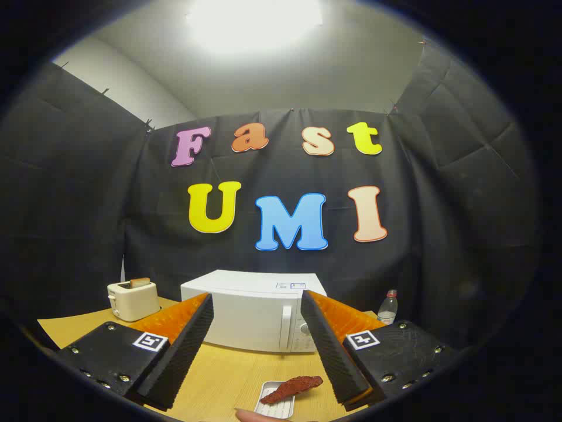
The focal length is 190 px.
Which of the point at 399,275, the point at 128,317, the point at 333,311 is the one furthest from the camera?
the point at 399,275

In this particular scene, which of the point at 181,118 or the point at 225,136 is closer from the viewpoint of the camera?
the point at 225,136

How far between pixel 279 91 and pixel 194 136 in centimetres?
156.2

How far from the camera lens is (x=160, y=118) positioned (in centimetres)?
168.4

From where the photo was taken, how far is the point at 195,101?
6.788ft

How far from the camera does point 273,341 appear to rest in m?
0.382

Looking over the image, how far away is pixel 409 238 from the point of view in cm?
73.8

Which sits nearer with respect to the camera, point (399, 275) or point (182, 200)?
point (399, 275)

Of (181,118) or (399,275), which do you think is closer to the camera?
(399,275)

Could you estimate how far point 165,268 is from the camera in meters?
0.827

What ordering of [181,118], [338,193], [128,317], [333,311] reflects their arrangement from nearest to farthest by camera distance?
[333,311] → [128,317] → [338,193] → [181,118]

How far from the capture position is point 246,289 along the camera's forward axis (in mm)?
455

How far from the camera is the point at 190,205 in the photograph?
3.100ft

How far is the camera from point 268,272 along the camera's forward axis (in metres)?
0.824

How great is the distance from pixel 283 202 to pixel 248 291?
55.9 centimetres

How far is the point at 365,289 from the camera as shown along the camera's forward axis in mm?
729

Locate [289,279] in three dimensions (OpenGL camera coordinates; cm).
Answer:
(3.3, -25.8, -59.9)

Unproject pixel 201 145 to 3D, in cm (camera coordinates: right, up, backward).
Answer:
(-48.8, 48.6, -107.5)

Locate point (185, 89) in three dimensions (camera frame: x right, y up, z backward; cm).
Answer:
(-118.1, 187.6, -181.8)

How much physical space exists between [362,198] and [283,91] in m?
1.998

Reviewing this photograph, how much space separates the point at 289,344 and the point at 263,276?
298mm

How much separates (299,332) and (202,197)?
0.857m

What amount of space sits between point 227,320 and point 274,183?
74.3 cm
